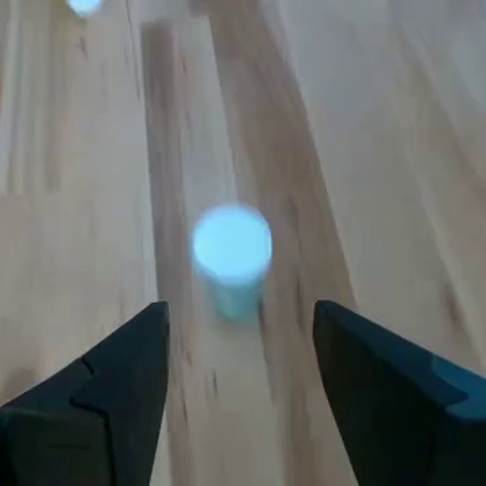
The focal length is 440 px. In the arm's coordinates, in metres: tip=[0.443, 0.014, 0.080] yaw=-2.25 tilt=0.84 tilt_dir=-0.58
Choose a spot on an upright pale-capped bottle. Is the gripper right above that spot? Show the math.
Upright pale-capped bottle: pixel (234, 257)
Going straight down, the gripper lands at: (252, 379)
Offset right in the picture ≈ -0.004 m
Offset up in the picture ≈ 0.027 m
Picture right, in the arm's axes = (cos(yaw), sin(yaw)) = (cos(-2.25), sin(-2.25)) = (-0.628, -0.778)
Picture up, in the arm's axes = (-sin(yaw), cos(yaw)) = (0.778, -0.628)
Move = offset right * picture right + offset up * picture up = -0.004 * (-0.628, -0.778) + 0.027 * (0.778, -0.628) = (0.024, -0.014) m
New position = tip + move = (0.443, 0.014) + (0.024, -0.014) = (0.467, 0.000) m
Distance to move = sqrt(0.024^2 + (-0.014)^2) = 0.028 m
Lined up (within 0.02 m)? 0.028 >= 0.02, so no
